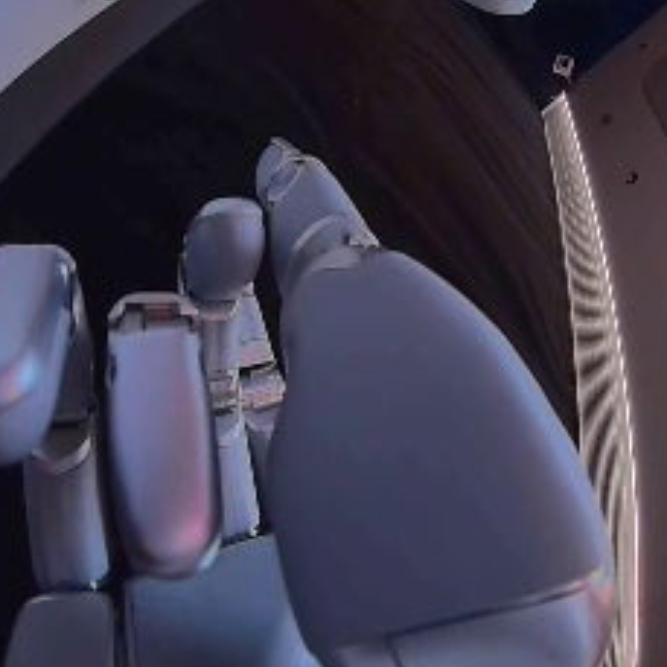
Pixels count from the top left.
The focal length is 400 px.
Operator: Which one is less deep in the scene, the point at x=336, y=50 or the point at x=554, y=193?
Robot: Closer: the point at x=336, y=50
Operator: Please report the distance between the lens and the point at x=575, y=21.
Robot: 2.22 m or so.
Operator: What's the z-distance of the point at x=639, y=71 from the camera?
Robot: About 1.92 m.
Operator: What's the distance between the point at x=554, y=193 and the point at x=601, y=117?
Robot: Roughly 0.60 m in a straight line.
